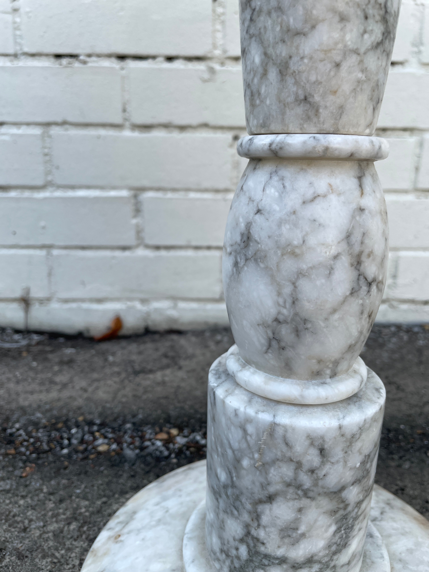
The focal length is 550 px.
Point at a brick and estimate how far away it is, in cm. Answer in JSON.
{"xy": [143, 159], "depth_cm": 76.6}
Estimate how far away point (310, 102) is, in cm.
31.5
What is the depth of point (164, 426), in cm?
62.2
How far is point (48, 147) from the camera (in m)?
0.766
